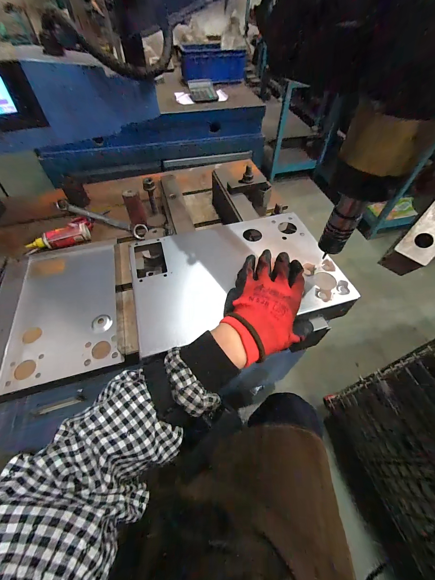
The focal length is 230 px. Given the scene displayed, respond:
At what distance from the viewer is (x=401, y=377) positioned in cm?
61.3

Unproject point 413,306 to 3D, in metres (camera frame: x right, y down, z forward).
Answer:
(1.172, 0.100, 1.378)

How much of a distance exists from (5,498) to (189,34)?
7.925 feet

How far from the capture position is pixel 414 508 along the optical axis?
67.3 cm

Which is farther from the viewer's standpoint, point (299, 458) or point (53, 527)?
point (299, 458)

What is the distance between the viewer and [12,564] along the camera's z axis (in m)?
0.142

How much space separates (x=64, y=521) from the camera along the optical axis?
15.9 centimetres

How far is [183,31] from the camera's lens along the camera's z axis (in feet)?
5.205

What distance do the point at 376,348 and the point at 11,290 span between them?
1510 millimetres

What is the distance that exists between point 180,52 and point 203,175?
97.2cm

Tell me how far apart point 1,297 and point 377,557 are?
1375mm

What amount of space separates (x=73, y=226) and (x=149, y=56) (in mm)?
406

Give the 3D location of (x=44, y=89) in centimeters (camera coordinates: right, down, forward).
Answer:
(-34.7, -40.2, 46.1)

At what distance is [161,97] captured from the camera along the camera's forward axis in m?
1.053

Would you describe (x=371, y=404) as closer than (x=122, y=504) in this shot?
No

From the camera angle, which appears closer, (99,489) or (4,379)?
(99,489)

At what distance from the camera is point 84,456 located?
0.203 m

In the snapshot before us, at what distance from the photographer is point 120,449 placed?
195 mm

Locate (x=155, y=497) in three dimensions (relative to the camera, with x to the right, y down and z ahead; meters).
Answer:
(-0.110, 0.369, 0.409)

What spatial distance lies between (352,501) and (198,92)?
1829 millimetres

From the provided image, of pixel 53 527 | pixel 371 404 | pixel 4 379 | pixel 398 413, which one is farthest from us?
pixel 371 404

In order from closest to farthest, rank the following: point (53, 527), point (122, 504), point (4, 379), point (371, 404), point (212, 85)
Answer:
point (53, 527) → point (122, 504) → point (4, 379) → point (371, 404) → point (212, 85)

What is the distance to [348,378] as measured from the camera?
111.4cm
